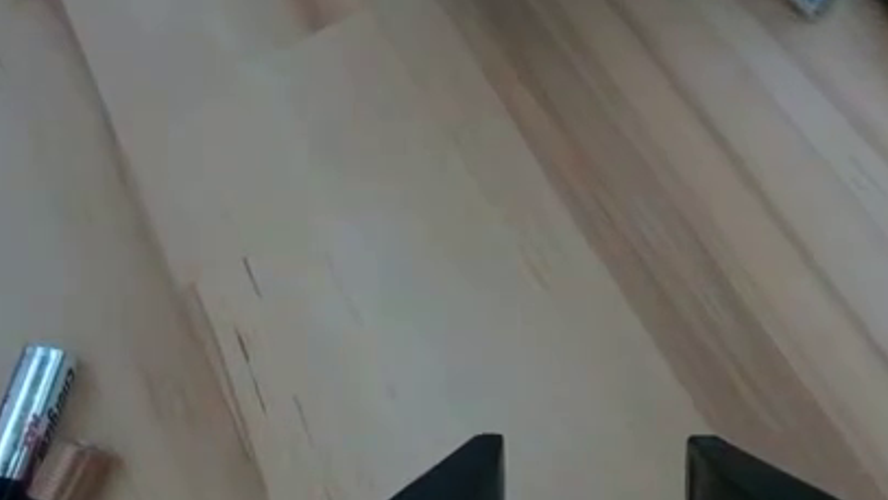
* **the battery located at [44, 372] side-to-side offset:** left: 14.1 centimetres
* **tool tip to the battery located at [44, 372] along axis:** 8.0 centimetres
